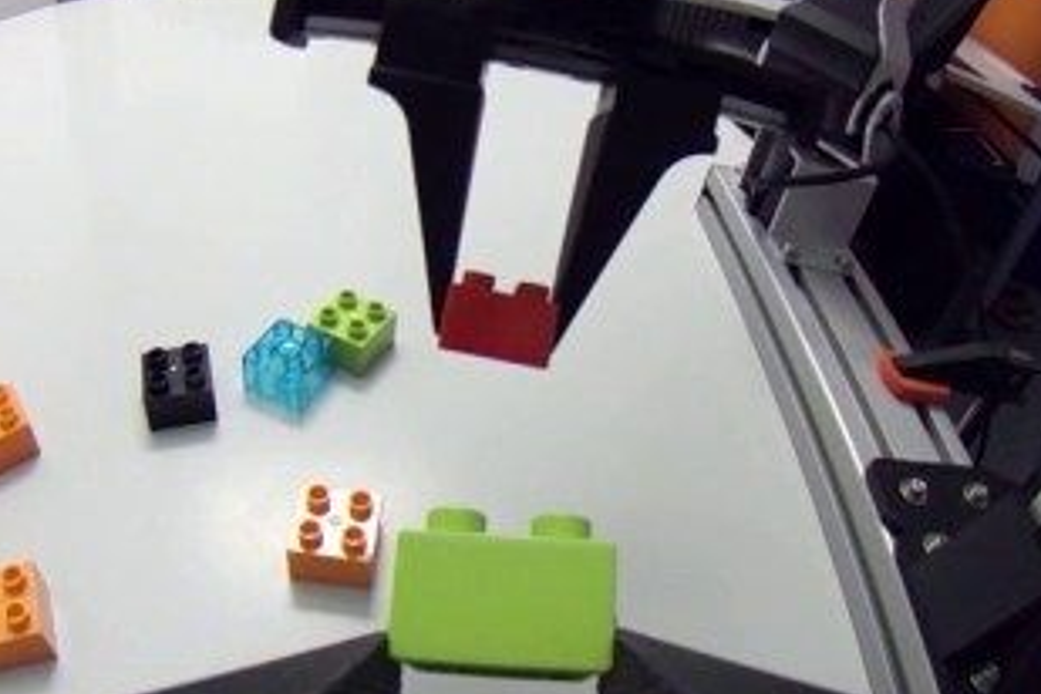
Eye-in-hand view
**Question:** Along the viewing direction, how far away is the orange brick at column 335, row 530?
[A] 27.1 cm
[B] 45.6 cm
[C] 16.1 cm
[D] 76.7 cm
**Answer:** [A]

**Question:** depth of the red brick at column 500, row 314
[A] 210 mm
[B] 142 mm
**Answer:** [A]

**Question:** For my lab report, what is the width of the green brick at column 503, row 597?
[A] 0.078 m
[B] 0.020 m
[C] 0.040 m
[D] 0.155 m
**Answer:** [B]

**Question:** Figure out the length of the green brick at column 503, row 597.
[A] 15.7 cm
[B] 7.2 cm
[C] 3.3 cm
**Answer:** [C]

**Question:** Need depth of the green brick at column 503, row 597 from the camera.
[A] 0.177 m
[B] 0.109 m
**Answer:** [B]

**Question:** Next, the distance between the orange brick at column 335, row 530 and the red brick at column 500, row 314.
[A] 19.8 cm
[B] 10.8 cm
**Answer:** [B]

